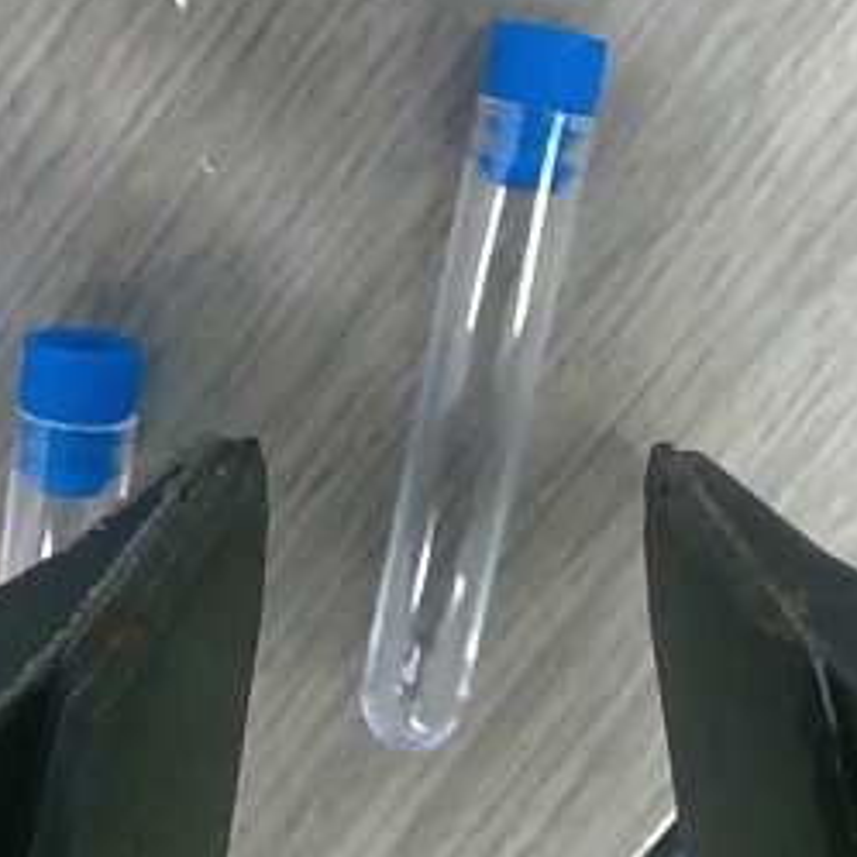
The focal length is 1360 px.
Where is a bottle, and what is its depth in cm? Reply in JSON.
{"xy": [521, 173], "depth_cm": 14.7}
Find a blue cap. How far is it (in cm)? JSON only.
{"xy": [542, 67], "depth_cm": 14.3}
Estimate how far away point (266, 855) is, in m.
0.167
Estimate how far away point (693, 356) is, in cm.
15.8
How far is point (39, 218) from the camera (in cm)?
15.3
